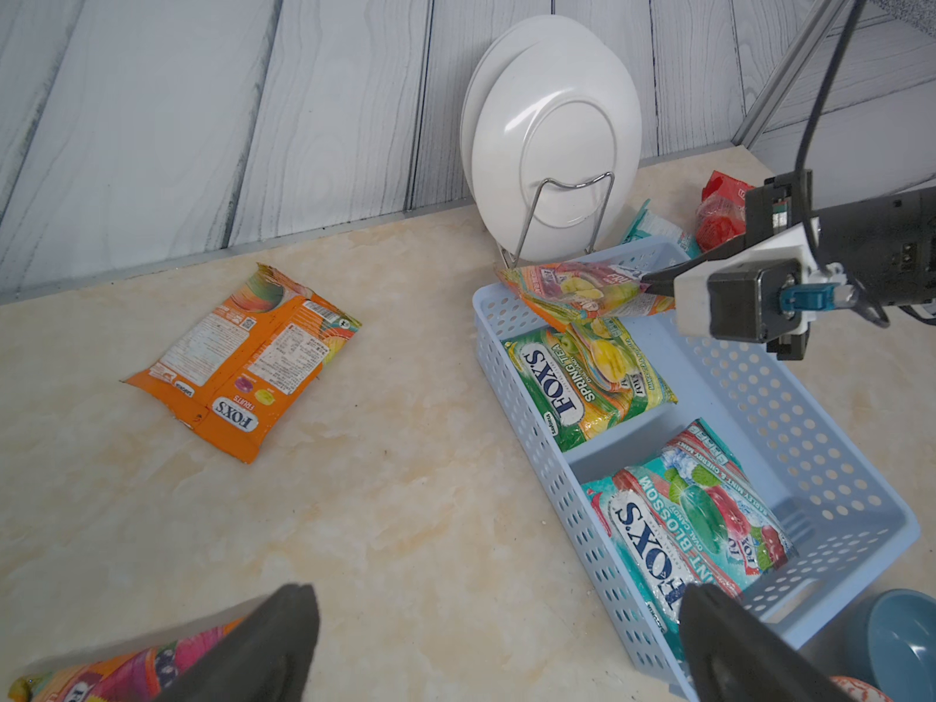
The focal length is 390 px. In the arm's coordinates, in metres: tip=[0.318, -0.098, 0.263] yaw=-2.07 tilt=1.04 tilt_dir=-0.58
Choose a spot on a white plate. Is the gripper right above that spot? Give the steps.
White plate: pixel (561, 113)
Where the gripper would land: (444, 624)
Error right in the image ≈ 0.080 m
Error up in the image ≈ 0.375 m
Image right, in the arm's axes = (cos(yaw), sin(yaw)) = (cos(-2.07), sin(-2.07)) = (-0.479, -0.878)
Image up, in the arm's axes = (-sin(yaw), cos(yaw)) = (0.878, -0.479)
Move = error right · image right + error up · image up = 0.080 · (-0.479, -0.878) + 0.375 · (0.878, -0.479) = (0.291, -0.250) m
Goal = tip + move = (0.318, -0.098) + (0.291, -0.250) = (0.609, -0.348) m
Distance to move = √(0.291² + (-0.250)²) = 0.384 m
Lined up (within 0.02 m)? 0.384 ≥ 0.02, so no
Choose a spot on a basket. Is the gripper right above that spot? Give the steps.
Basket: pixel (849, 522)
Where the gripper would land: (444, 624)
Error right in the image ≈ 0.357 m
Error up in the image ≈ 0.073 m
Image right, in the arm's axes = (cos(yaw), sin(yaw)) = (cos(-2.07), sin(-2.07)) = (-0.479, -0.878)
Image up, in the arm's axes = (-sin(yaw), cos(yaw)) = (0.878, -0.479)
Move = error right · image right + error up · image up = 0.357 · (-0.479, -0.878) + 0.073 · (0.878, -0.479) = (-0.107, -0.348) m
Goal = tip + move = (0.318, -0.098) + (-0.107, -0.348) = (0.211, -0.446) m
Distance to move = √((-0.107)² + (-0.348)²) = 0.364 m
Lined up (within 0.02 m)? 0.364 ≥ 0.02, so no
